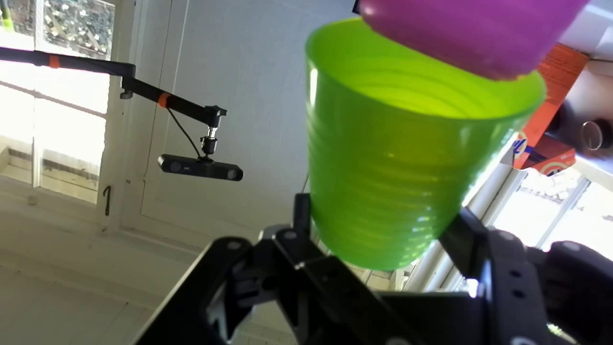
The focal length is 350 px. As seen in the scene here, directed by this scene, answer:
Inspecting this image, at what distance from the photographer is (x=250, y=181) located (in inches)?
58.93

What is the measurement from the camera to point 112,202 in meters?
1.559

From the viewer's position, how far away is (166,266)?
5.223 ft

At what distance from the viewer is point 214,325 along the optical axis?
0.086 meters

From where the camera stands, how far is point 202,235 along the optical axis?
163.3 centimetres

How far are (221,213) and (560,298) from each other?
60.80 inches

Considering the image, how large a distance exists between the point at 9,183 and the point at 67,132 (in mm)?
379

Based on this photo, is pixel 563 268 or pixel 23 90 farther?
pixel 23 90

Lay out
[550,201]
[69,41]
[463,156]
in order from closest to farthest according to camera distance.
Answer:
[463,156], [69,41], [550,201]

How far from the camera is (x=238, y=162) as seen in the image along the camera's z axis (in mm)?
1467

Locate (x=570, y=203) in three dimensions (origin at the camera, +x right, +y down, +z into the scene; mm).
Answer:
(1006, 115, 1356)

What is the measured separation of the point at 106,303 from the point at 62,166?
661mm

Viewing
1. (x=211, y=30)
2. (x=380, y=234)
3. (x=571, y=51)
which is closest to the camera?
(x=380, y=234)

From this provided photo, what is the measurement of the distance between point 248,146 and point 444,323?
1.387m

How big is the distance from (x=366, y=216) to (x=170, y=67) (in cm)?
140.2

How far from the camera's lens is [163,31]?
1.290m

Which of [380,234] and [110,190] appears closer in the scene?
[380,234]

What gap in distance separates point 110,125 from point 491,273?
62.52 inches

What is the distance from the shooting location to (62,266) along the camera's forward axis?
1627 mm

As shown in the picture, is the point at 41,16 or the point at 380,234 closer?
the point at 380,234

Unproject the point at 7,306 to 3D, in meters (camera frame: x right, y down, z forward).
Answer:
(-1.265, 0.556, 1.479)

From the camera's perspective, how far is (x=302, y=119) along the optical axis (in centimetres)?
136.6

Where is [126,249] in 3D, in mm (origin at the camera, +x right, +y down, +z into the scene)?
(-814, 336, 1569)
